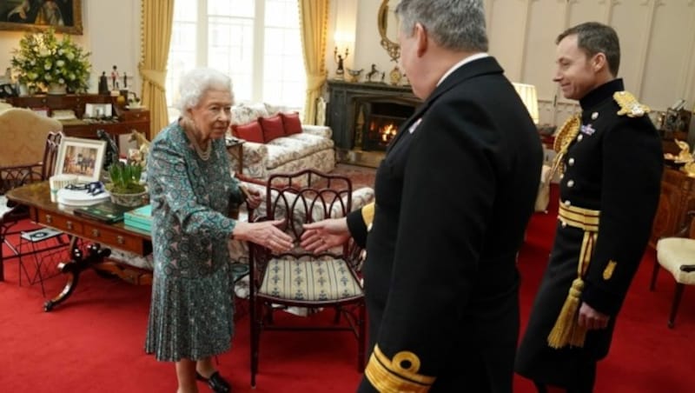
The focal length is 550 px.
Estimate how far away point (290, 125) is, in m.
7.270
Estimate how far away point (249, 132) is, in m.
6.426
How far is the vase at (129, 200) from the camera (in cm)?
293.6
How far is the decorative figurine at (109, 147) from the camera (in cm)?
327.0
